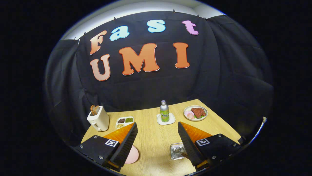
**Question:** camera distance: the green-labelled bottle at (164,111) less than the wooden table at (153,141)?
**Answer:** nope

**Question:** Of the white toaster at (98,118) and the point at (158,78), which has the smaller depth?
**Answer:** white toaster at (98,118)

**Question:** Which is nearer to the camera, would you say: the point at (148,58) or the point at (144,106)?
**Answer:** point at (148,58)

